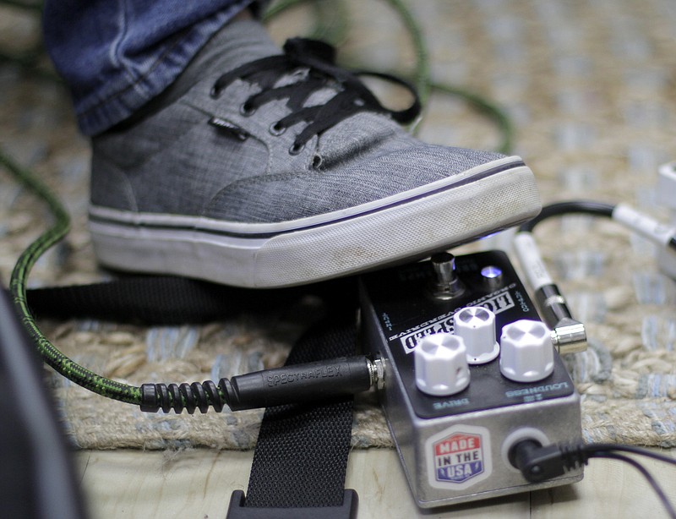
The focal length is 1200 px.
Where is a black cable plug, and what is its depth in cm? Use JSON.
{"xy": [266, 386], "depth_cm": 60.1}
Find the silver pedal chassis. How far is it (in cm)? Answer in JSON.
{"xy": [471, 413], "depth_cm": 55.1}
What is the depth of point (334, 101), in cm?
69.2
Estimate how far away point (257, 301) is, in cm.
69.7
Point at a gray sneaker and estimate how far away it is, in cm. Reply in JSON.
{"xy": [286, 173], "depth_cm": 66.7}
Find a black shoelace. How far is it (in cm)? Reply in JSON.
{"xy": [309, 84], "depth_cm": 70.9}
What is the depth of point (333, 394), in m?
0.61
